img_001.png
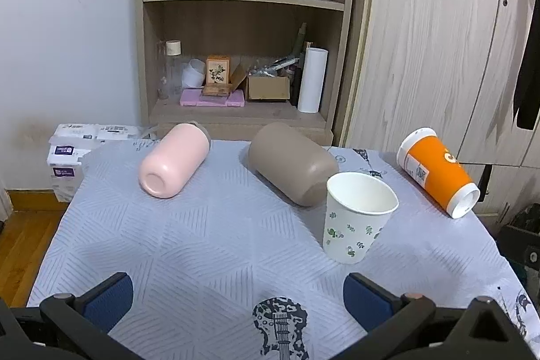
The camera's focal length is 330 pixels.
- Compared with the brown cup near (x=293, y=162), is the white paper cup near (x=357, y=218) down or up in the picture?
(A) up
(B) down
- (B)
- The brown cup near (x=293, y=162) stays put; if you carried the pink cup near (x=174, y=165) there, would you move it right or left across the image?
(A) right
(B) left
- (A)
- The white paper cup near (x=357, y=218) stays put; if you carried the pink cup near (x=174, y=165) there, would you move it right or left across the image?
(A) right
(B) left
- (A)
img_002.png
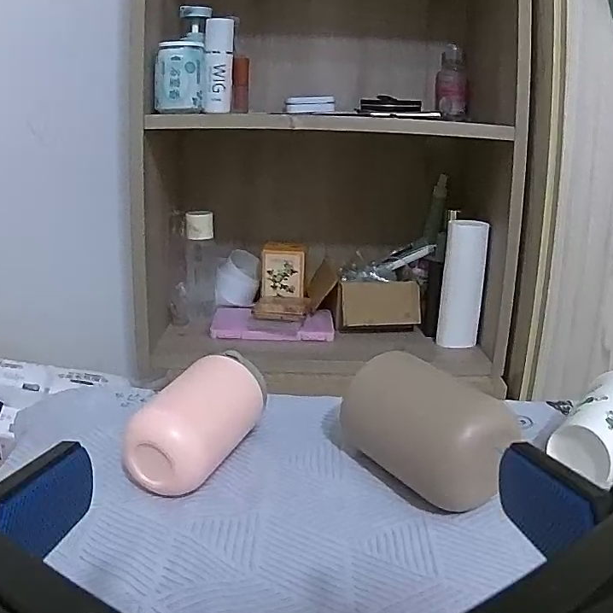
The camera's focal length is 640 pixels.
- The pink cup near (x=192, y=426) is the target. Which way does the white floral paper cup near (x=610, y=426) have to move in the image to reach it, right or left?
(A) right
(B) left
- (B)
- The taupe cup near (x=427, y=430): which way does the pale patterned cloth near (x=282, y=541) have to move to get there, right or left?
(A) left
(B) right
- (B)
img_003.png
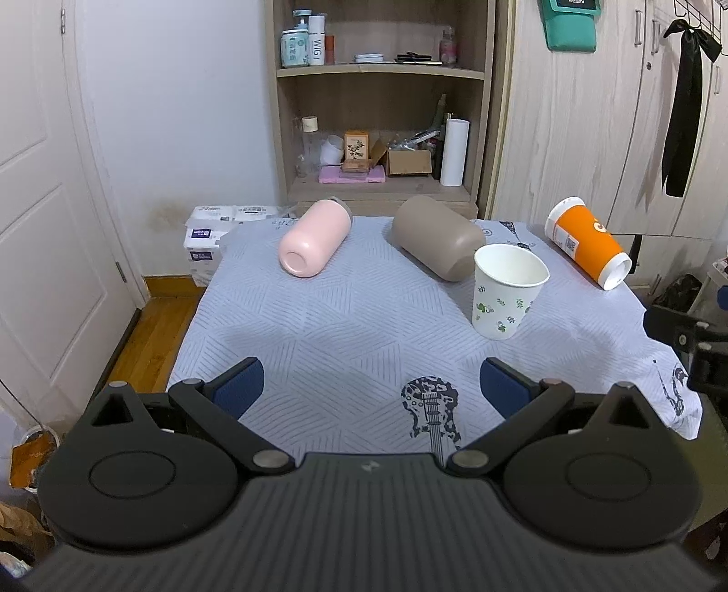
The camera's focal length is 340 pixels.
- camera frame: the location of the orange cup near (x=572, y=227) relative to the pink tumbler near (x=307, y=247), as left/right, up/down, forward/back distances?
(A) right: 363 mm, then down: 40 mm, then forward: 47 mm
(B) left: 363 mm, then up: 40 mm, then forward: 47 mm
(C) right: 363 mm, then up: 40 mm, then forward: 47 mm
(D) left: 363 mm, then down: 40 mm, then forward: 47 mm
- (C)
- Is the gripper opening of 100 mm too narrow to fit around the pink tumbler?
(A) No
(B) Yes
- (A)
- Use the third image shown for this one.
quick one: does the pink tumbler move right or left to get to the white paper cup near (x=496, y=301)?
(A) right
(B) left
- (A)
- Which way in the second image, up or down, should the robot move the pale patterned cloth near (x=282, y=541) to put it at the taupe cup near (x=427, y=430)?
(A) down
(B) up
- (B)
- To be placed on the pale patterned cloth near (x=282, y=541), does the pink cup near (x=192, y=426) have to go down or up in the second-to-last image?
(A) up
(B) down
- (B)
